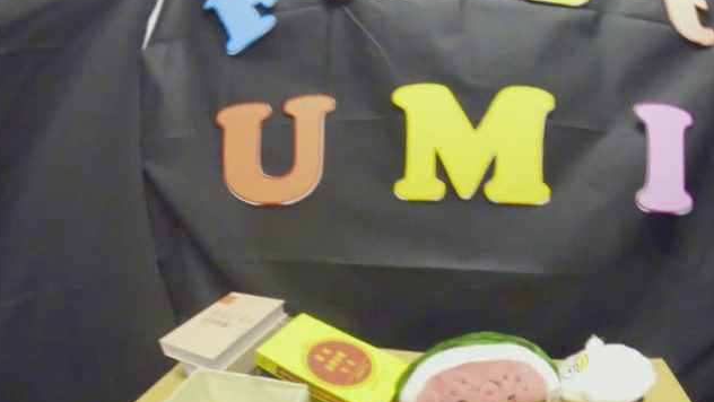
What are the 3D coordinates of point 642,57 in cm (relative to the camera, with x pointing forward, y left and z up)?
(59.4, -62.2, 44.8)

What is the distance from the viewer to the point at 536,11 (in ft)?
2.166

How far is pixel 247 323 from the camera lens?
0.672m

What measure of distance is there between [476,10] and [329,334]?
2.861 feet

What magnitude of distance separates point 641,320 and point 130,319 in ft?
4.561

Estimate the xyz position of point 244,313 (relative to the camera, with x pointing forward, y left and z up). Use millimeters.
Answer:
(721, 249, -261)

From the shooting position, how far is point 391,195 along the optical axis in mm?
802

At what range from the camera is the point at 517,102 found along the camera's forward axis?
0.708 meters

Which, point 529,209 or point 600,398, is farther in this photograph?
point 529,209

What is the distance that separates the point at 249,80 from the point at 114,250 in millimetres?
632

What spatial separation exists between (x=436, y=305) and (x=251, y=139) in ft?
2.138

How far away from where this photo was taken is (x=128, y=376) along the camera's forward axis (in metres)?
0.788

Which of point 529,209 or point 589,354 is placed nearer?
point 589,354

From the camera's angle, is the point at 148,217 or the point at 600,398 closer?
the point at 600,398

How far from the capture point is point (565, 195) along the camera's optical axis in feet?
2.277

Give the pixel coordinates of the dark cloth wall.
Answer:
[59, 197]

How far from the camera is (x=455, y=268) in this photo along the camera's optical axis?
0.767 m

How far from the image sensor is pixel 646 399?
1.407 ft
